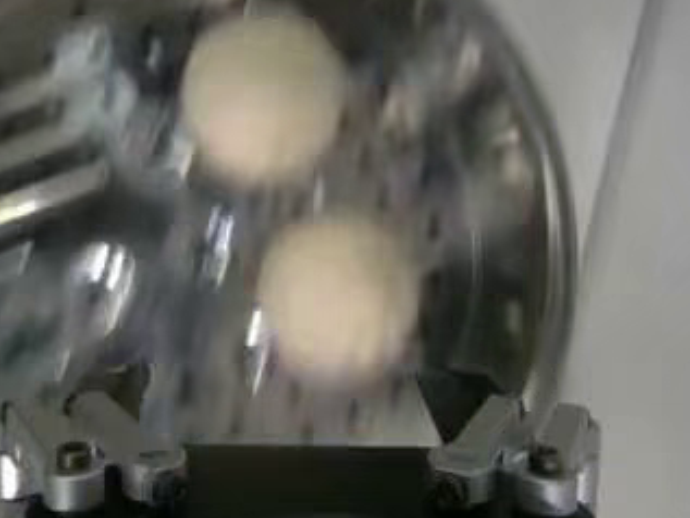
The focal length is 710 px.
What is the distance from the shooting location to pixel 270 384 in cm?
33.4

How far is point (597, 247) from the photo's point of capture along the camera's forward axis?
0.543 meters

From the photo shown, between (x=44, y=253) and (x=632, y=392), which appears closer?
(x=44, y=253)

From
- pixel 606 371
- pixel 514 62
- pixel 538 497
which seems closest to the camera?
pixel 538 497

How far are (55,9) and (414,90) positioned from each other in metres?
0.177

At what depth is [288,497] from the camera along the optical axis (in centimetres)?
15.2

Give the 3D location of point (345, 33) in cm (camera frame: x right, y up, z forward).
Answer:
(-0.1, 11.2, 35.1)

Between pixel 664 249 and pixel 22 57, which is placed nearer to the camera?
pixel 22 57

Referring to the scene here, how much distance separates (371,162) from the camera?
352 millimetres

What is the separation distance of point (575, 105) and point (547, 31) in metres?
0.061

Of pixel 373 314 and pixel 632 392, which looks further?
pixel 632 392

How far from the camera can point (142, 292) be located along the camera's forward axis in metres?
0.318

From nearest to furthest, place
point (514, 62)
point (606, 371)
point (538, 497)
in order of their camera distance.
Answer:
point (538, 497)
point (514, 62)
point (606, 371)

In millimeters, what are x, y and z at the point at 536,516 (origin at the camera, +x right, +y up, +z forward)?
(38, -52, 154)

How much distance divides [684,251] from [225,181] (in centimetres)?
36.8

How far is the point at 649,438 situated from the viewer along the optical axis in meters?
0.525

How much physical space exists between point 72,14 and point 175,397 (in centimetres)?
18.4

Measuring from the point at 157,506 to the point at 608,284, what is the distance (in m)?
0.448

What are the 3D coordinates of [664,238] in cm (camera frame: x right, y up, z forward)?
(22.6, 1.6, 54.1)

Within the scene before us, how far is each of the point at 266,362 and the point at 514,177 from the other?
13.7 centimetres

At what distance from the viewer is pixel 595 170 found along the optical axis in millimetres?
574

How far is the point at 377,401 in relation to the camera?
13.53 inches

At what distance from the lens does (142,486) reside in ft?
0.471
